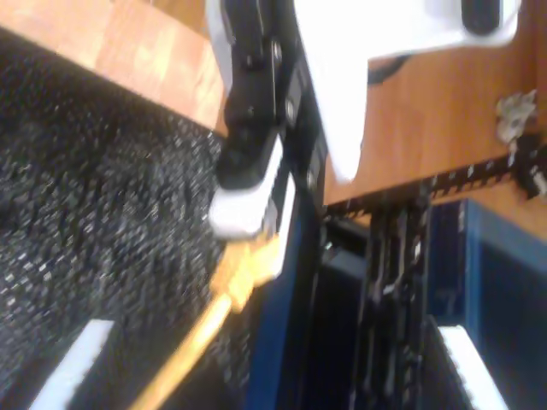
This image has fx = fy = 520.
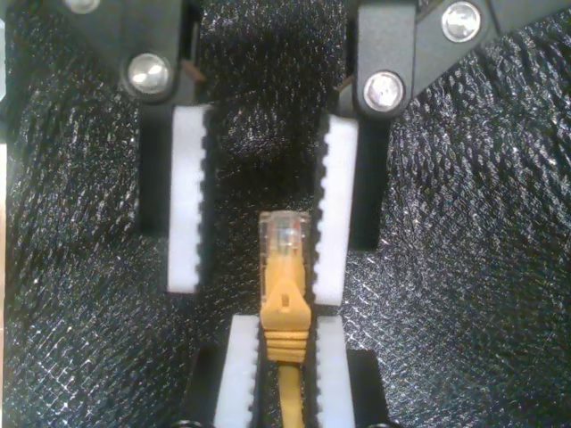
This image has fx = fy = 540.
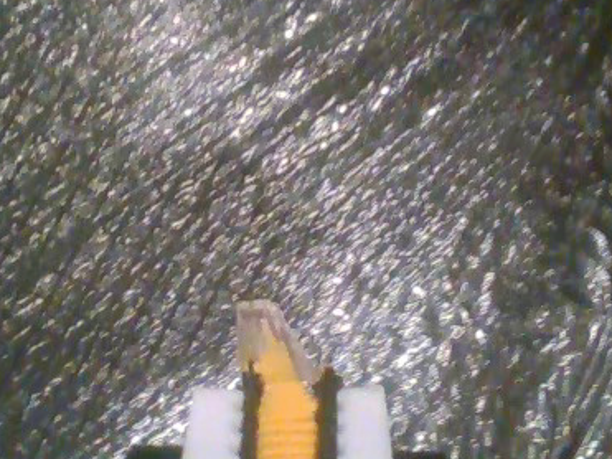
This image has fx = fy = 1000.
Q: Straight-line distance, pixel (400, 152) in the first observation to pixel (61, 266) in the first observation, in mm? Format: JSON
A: {"answer_mm": 2015}
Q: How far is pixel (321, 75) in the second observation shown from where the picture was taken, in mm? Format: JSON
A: {"answer_mm": 420}
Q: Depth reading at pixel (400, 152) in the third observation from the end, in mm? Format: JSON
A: {"answer_mm": 2338}
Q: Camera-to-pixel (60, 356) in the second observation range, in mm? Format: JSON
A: {"answer_mm": 410}
